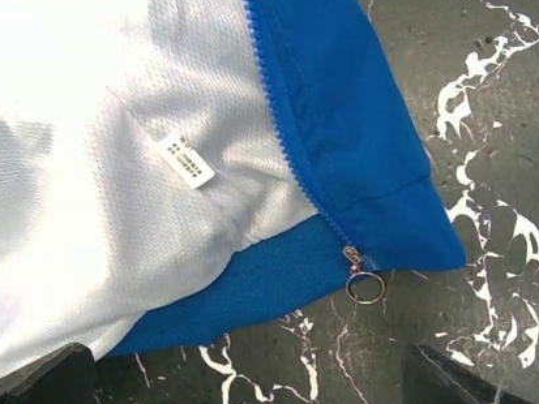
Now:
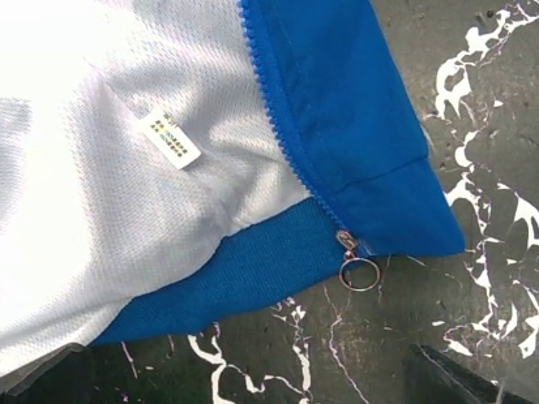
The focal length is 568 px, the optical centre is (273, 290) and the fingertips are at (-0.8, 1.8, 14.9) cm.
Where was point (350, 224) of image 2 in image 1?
[356, 240]
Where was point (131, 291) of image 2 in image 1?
[146, 304]
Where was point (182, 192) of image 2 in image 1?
[196, 210]
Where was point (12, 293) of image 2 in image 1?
[31, 306]
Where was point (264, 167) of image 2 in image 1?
[274, 186]
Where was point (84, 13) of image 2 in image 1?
[104, 43]
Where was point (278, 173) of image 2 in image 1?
[287, 192]
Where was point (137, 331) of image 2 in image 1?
[151, 343]
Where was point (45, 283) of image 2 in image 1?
[63, 296]
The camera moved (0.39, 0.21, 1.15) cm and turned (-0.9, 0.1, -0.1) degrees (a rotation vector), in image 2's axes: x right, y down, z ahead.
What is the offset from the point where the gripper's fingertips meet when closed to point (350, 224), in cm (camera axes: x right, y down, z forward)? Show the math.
Same point in image 1: (356, 240)
Lens distortion: small
Without the rotation = (356, 240) rotated by (0.9, -0.1, 0.1) degrees = (355, 231)
Parallax in y = 231 - 224 = 7 px, too small to triangulate
Estimated depth ~ 25.7 cm
Right of the camera = (x - centre x) * depth / focal length = (350 - 273) * 25.7 / 568 = 3.5 cm
Down from the camera = (y - centre y) * depth / focal length = (224 - 290) * 25.7 / 568 = -3.0 cm
Offset = (right, down, depth) - fingertips = (3.5, -3.0, 25.7) - (-0.8, 1.8, 14.9) = (4.3, -4.8, 10.8) cm
Would closing now pinch that exact spot? no
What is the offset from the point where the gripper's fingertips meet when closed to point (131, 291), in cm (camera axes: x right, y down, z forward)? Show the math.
Same point in image 1: (146, 304)
Lens distortion: small
Without the rotation = (146, 304) rotated by (0.9, -0.1, 0.1) degrees = (145, 295)
Parallax in x = 145 - 131 = 14 px
Pixels from centre = 145 - 273 = -128 px
Depth = (focal length * move right - pixels from centre * move ahead) / parallax = (568 * 0.39 - (-128) * 1.15) / 14 = (221.52 - (-147.2)) / 14 = 368.72 / 14 = 26.3 cm
Right of the camera = (x - centre x) * depth / focal length = (131 - 273) * 26.3 / 568 = -6.6 cm
Down from the camera = (y - centre y) * depth / focal length = (291 - 290) * 26.3 / 568 = 0.0 cm
Offset = (right, down, depth) - fingertips = (-6.6, 0.0, 26.3) - (-0.8, 1.8, 14.9) = (-5.8, -1.8, 11.4) cm
Would closing now pinch that exact spot? no
